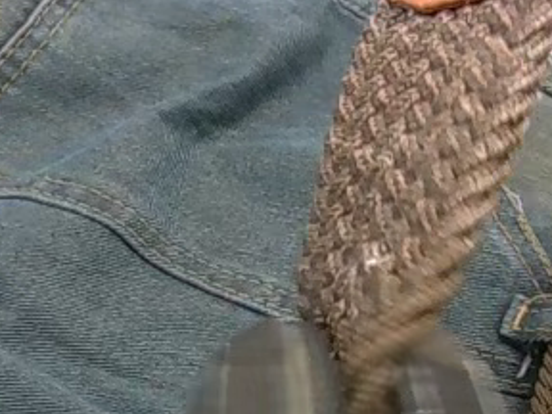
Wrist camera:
Operator: Which one is deeper in the image, point (133, 71) or point (391, 54)?
Robot: point (133, 71)
Operator: I need the actual distance from point (35, 75) to point (133, 71), not the on-screen one. I need it in centimeters. Digits only.
Robot: 3.6
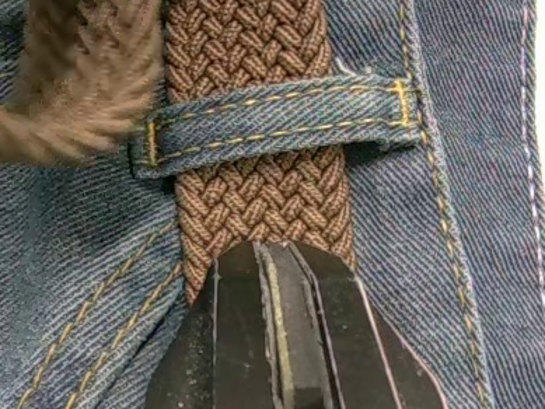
Operator: Which one is deeper in the image, point (94, 224) or point (240, 285)?
Robot: point (94, 224)
Operator: I need the actual distance from point (94, 224) to point (259, 130), not the on-screen one. I need it in centimeters. Digits only.
Robot: 3.5
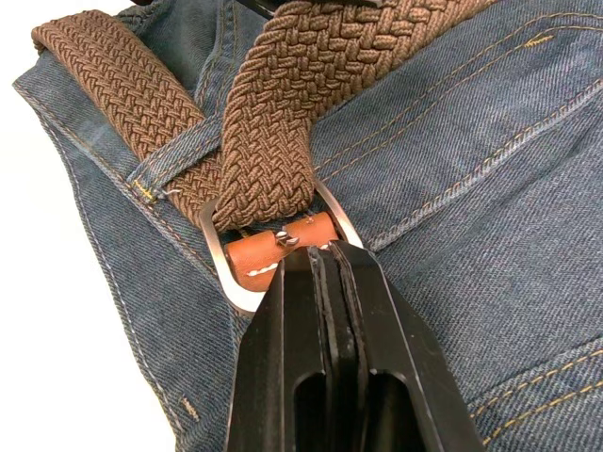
Operator: Which one is deeper in the image, point (295, 152) or point (272, 24)?
Robot: point (295, 152)
Operator: I need the actual distance from point (325, 304) to point (272, 24), not the on-screen one. I need it in centimeters. Digits only.
Robot: 6.4
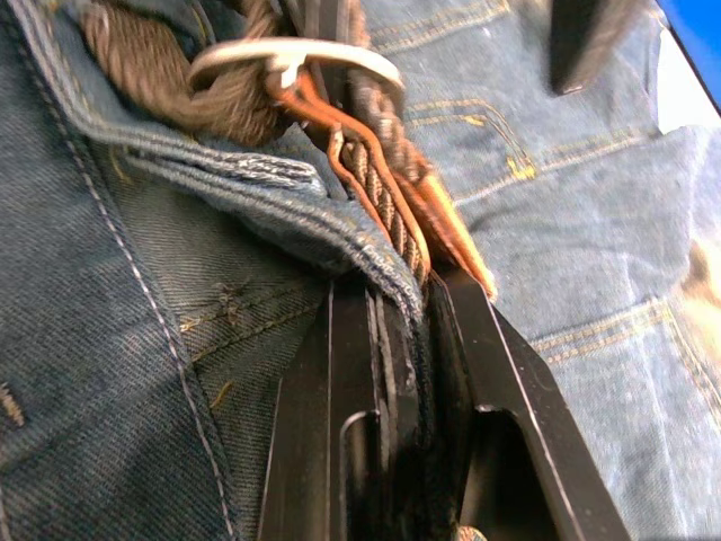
Operator: I need the actual distance from point (175, 278) to point (197, 285), not the on-screen one. I need it in centimeters. Digits only.
Robot: 0.5
